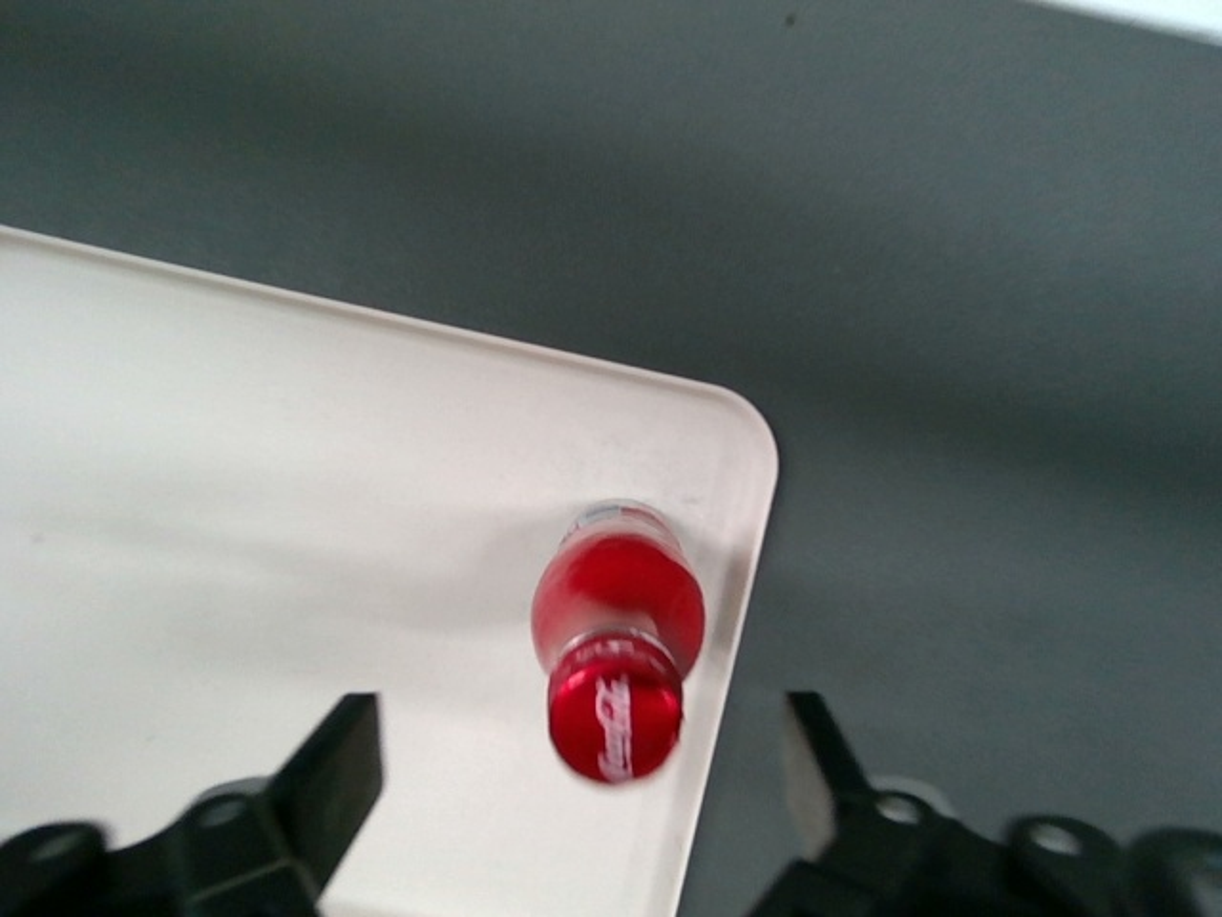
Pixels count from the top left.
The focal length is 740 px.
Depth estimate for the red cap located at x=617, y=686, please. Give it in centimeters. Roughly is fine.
about 14 centimeters
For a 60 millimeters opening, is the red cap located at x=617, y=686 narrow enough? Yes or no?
yes
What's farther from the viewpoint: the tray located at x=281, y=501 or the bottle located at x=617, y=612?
the tray
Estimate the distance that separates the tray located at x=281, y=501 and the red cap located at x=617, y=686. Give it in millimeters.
about 228 millimeters
